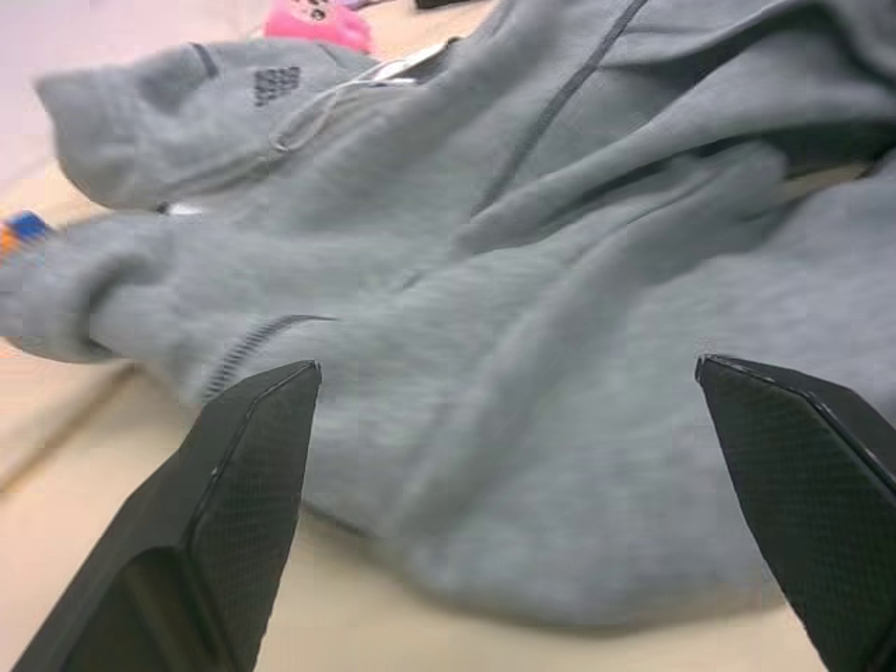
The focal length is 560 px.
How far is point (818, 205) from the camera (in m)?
0.197
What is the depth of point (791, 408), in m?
0.075
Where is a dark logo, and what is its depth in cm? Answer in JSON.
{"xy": [275, 83], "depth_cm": 31.3}
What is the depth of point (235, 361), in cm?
15.9
